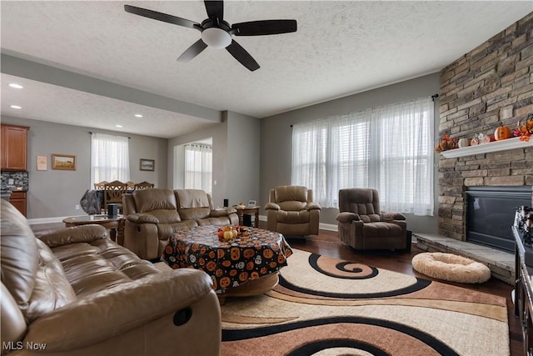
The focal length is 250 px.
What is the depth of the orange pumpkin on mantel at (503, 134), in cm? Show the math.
Endpoints: (493, 133), (511, 133)
Physical size ≈ 20.1 cm
Size in the image = 511 − 493 = 18 px
Depth = focal length × physical size ÷ size in the image = 250 × 20.1 ÷ 18 = 279.2 cm
